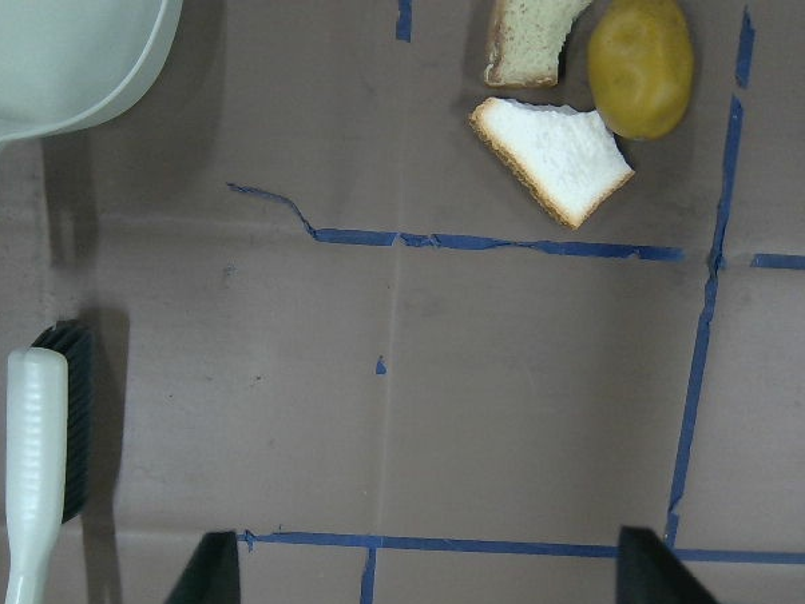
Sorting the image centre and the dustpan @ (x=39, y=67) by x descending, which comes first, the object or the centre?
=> The centre.
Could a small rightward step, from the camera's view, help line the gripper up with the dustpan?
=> No.
